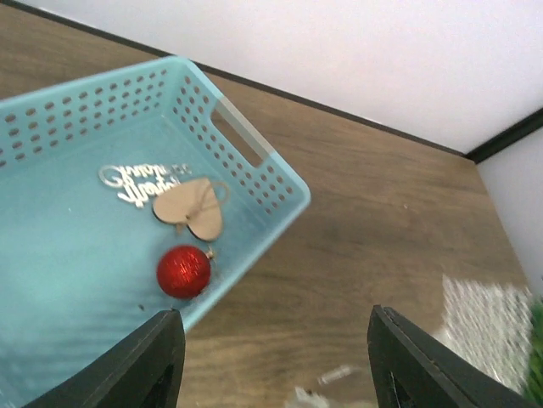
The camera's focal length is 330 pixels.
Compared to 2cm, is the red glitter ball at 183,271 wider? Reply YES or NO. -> YES.
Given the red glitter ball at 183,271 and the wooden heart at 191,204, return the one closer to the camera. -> The red glitter ball.
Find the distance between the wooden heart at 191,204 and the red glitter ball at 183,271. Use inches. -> 3.8in.
